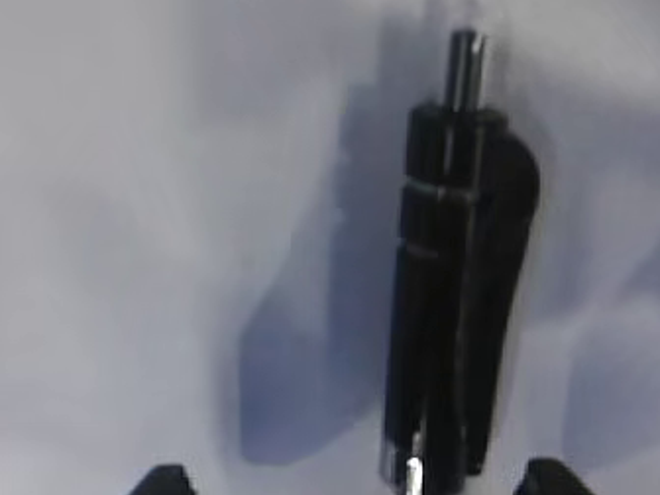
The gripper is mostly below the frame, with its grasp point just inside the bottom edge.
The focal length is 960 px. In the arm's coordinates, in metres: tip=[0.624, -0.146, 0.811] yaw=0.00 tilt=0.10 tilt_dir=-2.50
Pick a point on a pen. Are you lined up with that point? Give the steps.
Pen: at (437, 446)
Where the gripper would land: (353, 428)
Gap right in the image ≈ 0.011 m
Gap up in the image ≈ 0.004 m
Image right, in the arm's axes = (cos(yaw), sin(yaw)) = (cos(0.00), sin(0.00)) = (1.000, 0.000)
Image up, in the arm's axes = (-sin(yaw), cos(yaw)) = (0.000, 1.000)
Move = gap right × image right + gap up × image up = 0.011 × (1.000, 0.000) + 0.004 × (0.000, 1.000) = (0.011, 0.004) m
Goal = tip + move = (0.624, -0.146) + (0.011, 0.004) = (0.635, -0.142) m
Length of the move = √(0.011² + 0.004²) = 0.012 m
Lined up (within 0.02 m)? 0.012 < 0.02, so yes
